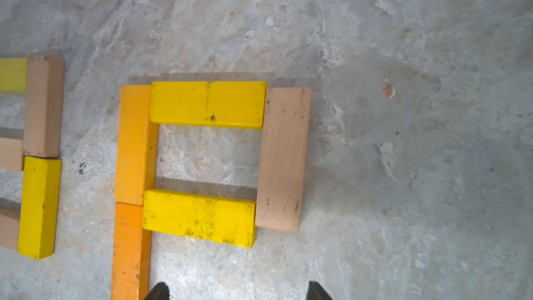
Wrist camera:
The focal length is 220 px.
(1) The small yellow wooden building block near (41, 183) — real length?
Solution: approximately 9.2 centimetres
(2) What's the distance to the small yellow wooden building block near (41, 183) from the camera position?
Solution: approximately 21.5 centimetres
